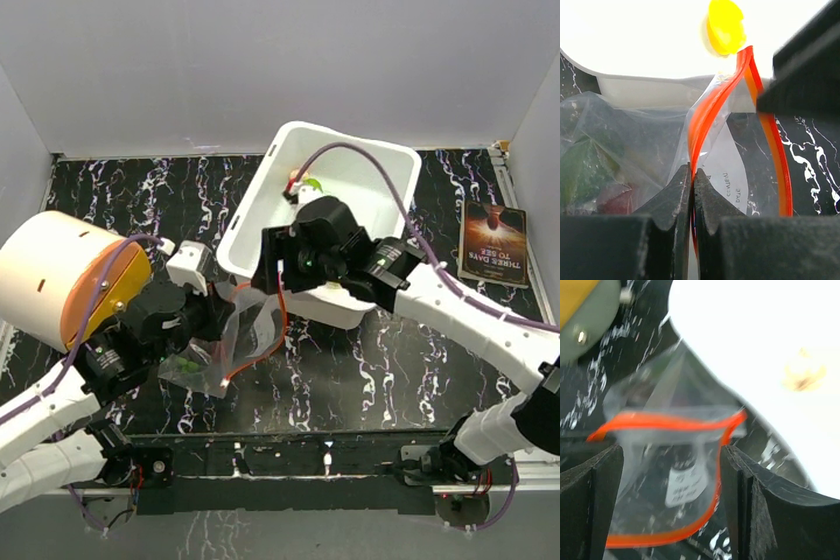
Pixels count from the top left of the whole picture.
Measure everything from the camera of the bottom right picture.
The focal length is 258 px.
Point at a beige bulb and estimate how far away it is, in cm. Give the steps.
Position in the image: (804, 373)
Edges: (787, 361), (818, 385)
Apparent span = √((818 − 787)² + (385 − 361)²) = 39 px
Physical span ≈ 4.2 cm
Depth = focal length × physical span / apparent span = 258 × 4.2 / 39 = 27.8 cm
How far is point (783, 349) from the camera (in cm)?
31.8
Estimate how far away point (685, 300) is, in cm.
21.8
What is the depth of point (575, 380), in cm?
47.9
